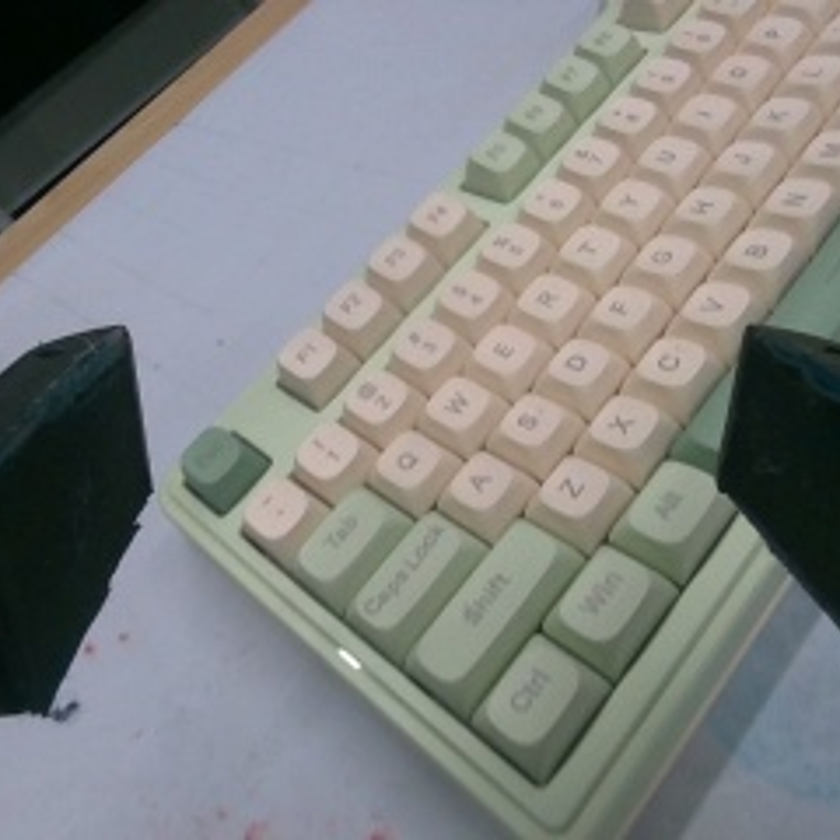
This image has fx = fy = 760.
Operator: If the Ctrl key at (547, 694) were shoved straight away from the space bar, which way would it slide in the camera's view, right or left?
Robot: Left
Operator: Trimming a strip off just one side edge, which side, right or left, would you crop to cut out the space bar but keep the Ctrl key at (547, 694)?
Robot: Right
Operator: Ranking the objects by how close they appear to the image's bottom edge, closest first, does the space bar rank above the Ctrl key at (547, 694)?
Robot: No
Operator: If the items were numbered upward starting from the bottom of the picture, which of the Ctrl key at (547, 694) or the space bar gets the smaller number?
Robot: The Ctrl key
